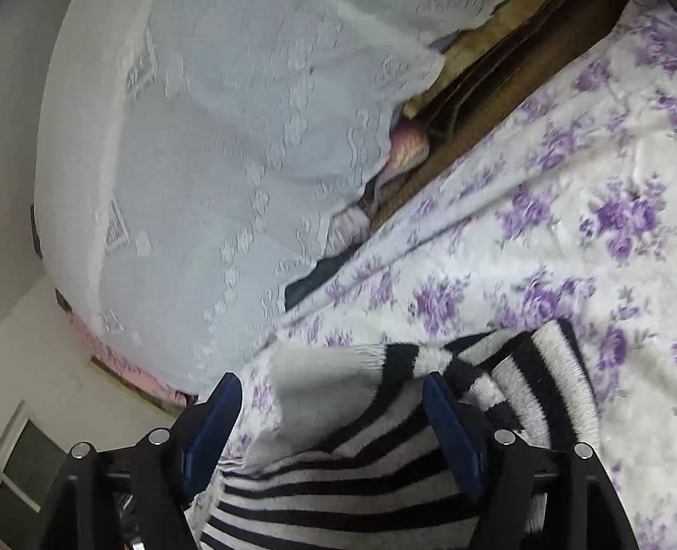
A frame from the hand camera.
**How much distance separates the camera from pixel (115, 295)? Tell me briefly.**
From the lens, pixel (115, 295) is about 77.2 cm away.

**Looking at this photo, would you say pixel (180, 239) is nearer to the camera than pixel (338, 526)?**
No

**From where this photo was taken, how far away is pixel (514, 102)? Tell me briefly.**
Looking through the camera, pixel (514, 102) is about 29.1 cm away.

